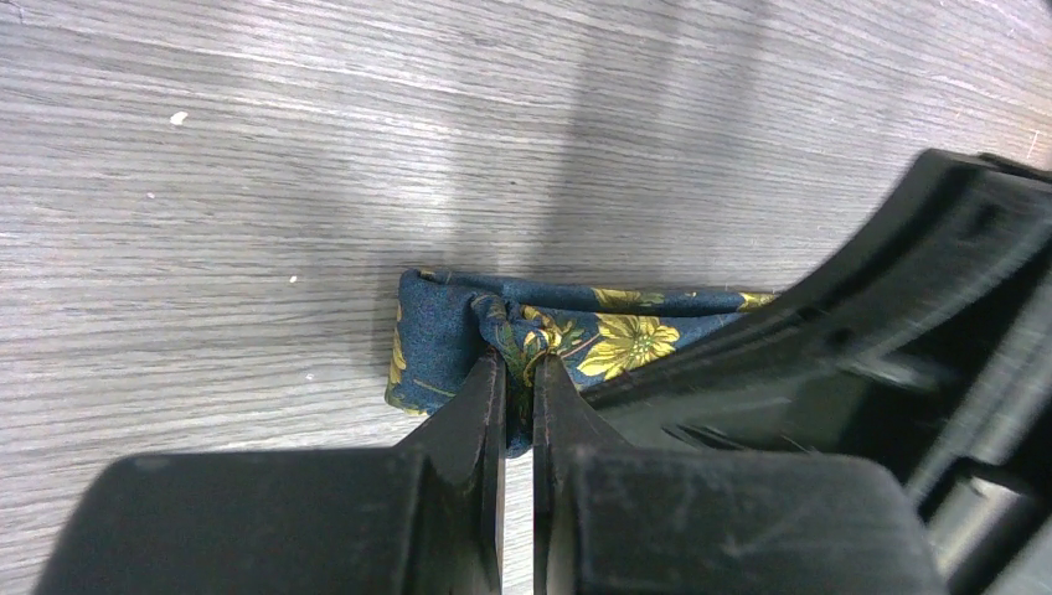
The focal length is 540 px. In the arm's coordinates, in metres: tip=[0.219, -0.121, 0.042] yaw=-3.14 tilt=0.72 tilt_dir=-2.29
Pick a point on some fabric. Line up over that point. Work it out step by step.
Fabric: pixel (612, 329)
Spot straight below the gripper: (469, 326)
Error right in the picture ≈ 0.045 m
Error up in the picture ≈ -0.004 m
Picture right, in the arm's axes = (cos(yaw), sin(yaw)) = (cos(-3.14), sin(-3.14)) = (-1.000, -0.002)
Picture up, in the arm's axes = (-sin(yaw), cos(yaw)) = (0.002, -1.000)
Move = error right × picture right + error up × picture up = 0.045 × (-1.000, -0.002) + (-0.004) × (0.002, -1.000) = (-0.045, 0.004) m
Target = tip + move = (0.219, -0.121) + (-0.045, 0.004) = (0.174, -0.117) m
Distance to move = √((-0.045)² + 0.004²) = 0.045 m
Lined up before the move (within 0.02 m)? 0.045 ≥ 0.02, so no
